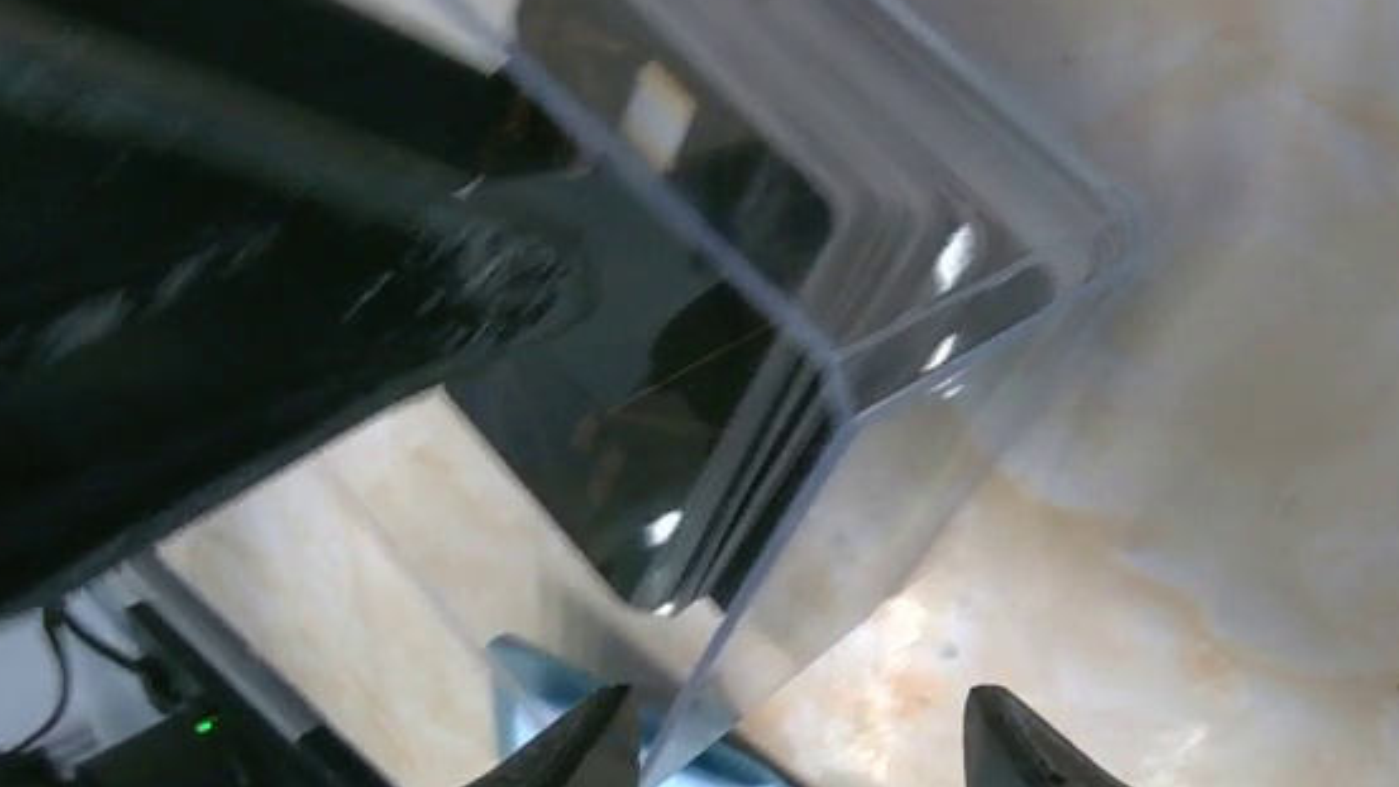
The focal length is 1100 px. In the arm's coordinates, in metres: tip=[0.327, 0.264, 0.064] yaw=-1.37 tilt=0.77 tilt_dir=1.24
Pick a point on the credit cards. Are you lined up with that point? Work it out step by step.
Credit cards: pixel (732, 370)
Where the gripper would land if lowered vertically: (982, 578)
Offset right in the picture ≈ -0.017 m
Offset up in the picture ≈ 0.041 m
Picture right, in the arm's axes = (cos(yaw), sin(yaw)) = (cos(-1.37), sin(-1.37)) = (0.199, -0.980)
Picture up, in the arm's axes = (-sin(yaw), cos(yaw)) = (0.980, 0.199)
Move = offset right × picture right + offset up × picture up = -0.017 × (0.199, -0.980) + 0.041 × (0.980, 0.199) = (0.037, 0.025) m
Target = tip + move = (0.327, 0.264) + (0.037, 0.025) = (0.364, 0.289) m
Distance to move = √(0.037² + 0.025²) = 0.045 m
Lined up (within 0.02 m)? 0.045 ≥ 0.02, so no
